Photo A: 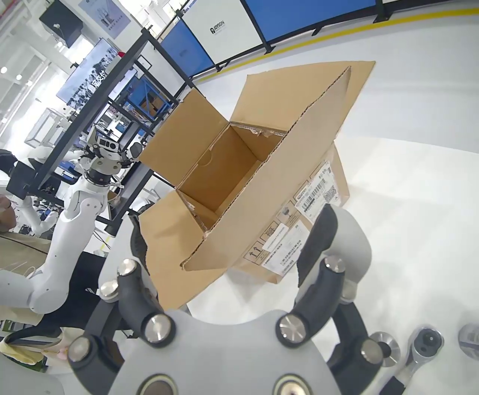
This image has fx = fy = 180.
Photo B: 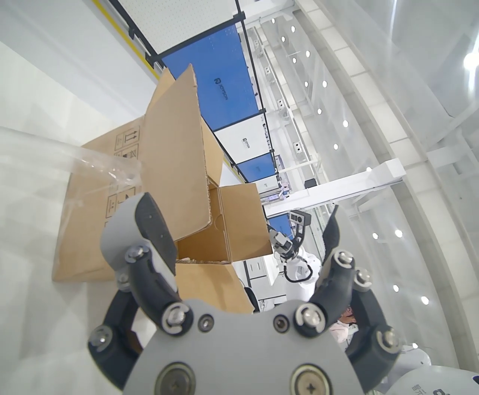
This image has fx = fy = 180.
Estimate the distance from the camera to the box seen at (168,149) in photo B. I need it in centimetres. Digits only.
21
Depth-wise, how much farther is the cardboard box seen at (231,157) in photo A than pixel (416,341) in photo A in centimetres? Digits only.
33
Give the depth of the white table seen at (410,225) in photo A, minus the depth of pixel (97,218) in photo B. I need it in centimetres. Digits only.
4
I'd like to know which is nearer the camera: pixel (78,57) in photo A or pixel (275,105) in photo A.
pixel (275,105) in photo A
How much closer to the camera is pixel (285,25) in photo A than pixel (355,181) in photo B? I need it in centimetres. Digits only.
264
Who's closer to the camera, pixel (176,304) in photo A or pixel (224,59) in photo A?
pixel (176,304) in photo A
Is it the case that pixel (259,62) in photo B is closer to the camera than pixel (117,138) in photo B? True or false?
false
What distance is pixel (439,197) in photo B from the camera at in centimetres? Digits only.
365
